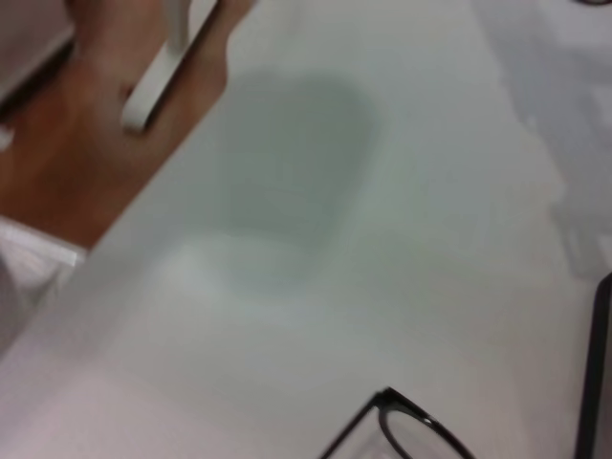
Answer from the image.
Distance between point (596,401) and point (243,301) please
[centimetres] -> 20.1 cm
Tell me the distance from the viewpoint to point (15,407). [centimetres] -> 28.0 cm
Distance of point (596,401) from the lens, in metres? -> 0.320 m
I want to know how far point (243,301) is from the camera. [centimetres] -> 32.3 cm
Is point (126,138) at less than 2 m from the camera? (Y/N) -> Y
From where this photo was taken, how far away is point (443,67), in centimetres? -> 43.3 cm
